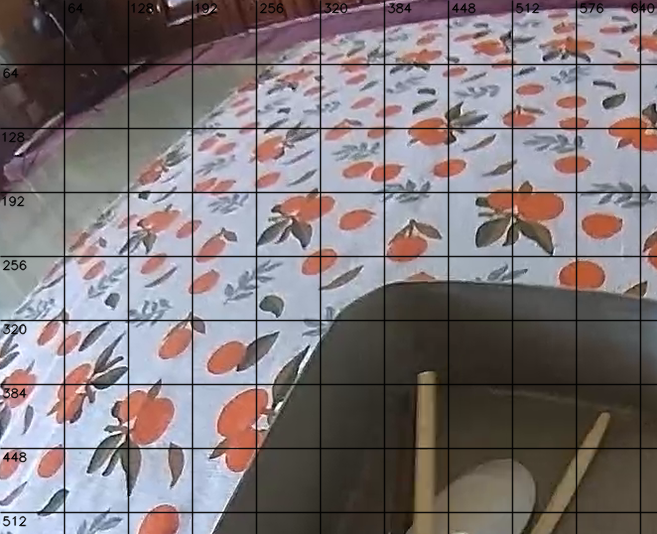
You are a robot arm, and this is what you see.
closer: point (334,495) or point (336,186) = point (334,495)
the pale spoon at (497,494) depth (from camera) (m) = 0.18
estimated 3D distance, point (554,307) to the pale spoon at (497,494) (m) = 0.06
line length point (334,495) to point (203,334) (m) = 0.15
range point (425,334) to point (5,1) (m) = 1.94
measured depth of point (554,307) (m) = 0.18
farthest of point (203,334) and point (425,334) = point (203,334)
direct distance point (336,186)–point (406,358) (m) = 0.20
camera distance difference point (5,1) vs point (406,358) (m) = 1.36
